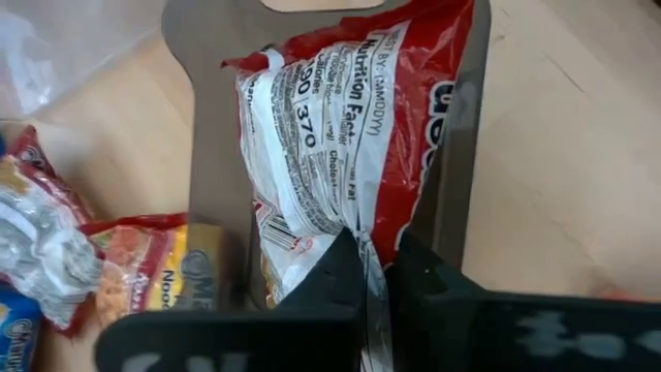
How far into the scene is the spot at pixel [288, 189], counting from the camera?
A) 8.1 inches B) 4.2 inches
B) 4.2 inches
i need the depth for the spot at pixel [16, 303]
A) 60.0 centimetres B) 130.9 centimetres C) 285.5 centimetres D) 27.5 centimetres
D) 27.5 centimetres
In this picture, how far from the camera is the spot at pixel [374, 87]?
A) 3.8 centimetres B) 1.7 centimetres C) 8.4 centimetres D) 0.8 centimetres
C) 8.4 centimetres
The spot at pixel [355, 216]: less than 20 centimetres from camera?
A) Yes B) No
A) Yes
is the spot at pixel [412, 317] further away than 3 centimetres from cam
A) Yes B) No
A) Yes
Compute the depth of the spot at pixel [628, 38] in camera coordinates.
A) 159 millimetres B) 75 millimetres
A) 159 millimetres
